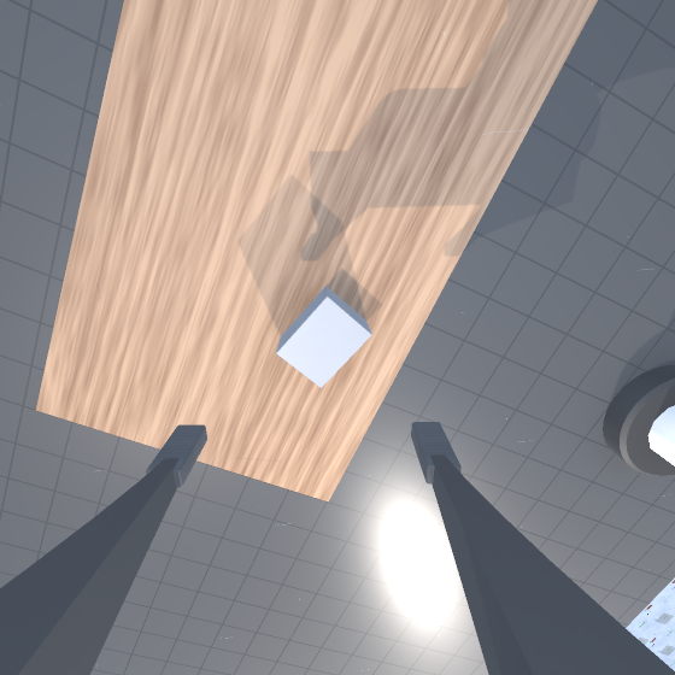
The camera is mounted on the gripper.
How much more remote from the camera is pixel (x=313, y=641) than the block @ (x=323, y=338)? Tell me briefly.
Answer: Just about 13.8cm.
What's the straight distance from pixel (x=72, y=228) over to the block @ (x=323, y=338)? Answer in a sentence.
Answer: I'd say 16.9cm.
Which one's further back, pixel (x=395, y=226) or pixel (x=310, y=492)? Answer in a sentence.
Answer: The farther one is pixel (x=310, y=492).
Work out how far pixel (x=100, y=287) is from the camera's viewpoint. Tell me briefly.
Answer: 24.0cm.
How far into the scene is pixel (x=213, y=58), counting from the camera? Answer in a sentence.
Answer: It's roughly 20.2cm from the lens.
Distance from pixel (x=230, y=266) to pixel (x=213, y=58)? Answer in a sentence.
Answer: My estimate is 11.4cm.
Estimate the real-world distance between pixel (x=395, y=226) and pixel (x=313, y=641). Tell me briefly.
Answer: About 40.0cm.
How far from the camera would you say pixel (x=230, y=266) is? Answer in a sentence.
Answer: I'd say 24.0cm.
